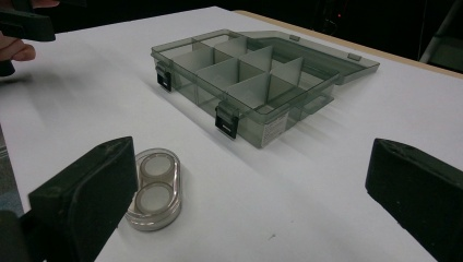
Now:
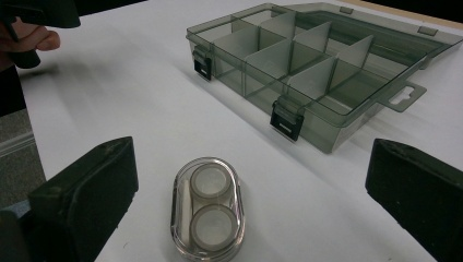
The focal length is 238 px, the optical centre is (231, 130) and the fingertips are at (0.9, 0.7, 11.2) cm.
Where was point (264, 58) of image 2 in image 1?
[214, 73]
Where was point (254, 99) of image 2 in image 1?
[206, 107]
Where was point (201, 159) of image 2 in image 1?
[152, 150]
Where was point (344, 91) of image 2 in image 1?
[279, 101]
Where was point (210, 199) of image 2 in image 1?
[155, 178]
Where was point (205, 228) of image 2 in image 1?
[148, 199]
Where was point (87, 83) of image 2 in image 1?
[59, 91]
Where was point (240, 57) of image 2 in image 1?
[193, 71]
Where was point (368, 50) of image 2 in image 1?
[301, 69]
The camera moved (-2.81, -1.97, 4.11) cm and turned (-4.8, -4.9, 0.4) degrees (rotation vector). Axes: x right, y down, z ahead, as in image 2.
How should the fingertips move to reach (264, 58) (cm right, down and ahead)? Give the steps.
Same point in image 1: (214, 73)
Lens distortion: small
Corrected for the turn = (214, 73) rotated by (4.8, 4.9, -0.4) degrees = (234, 52)
Parallax in x = 234 - 264 = -30 px
Pixels from centre = 234 - 231 = 3 px
Depth = (focal length × move right - pixels from centre × move ahead) / parallax = (238 × (-2.81) - 3 × 4.11) / (-30) = (-668.78 - 12.33) / (-30) = -681.11 / (-30) = 22.7 cm
Right of the camera = (x - centre x) × depth / focal length = (264 - 231) × 22.7 / 238 = 3.1 cm
Down from the camera = (y - centre y) × depth / focal length = (58 - 130) × 22.7 / 238 = -6.9 cm
From the fingertips = (right, down, depth) - fingertips = (3.1, -6.9, 22.7) - (0.9, 0.7, 11.2) = (2.2, -7.6, 11.5) cm
Is that point where the fingertips would close? no
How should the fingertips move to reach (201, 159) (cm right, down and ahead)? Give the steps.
Same point in image 1: (152, 150)
Lens distortion: small
Corrected for the turn = (152, 150) rotated by (4.8, 4.9, -0.4) degrees = (174, 130)
Parallax in y = 130 - 159 = -29 px
Pixels from centre = 130 - 130 = 0 px
Depth = (focal length × move down - pixels from centre × move ahead) / parallax = (238 × (-1.97) - 0 × 4.11) / (-29) = (-468.86 - 0) / (-29) = -468.86 / (-29) = 16.2 cm
Right of the camera = (x - centre x) × depth / focal length = (201 - 231) × 16.2 / 238 = -2.0 cm
Down from the camera = (y - centre y) × depth / focal length = (159 - 130) × 16.2 / 238 = 2.0 cm
From the fingertips = (right, down, depth) - fingertips = (-2.0, 2.0, 16.2) - (0.9, 0.7, 11.2) = (-2.9, 1.3, 5.0) cm
Is that point where the fingertips would close? no
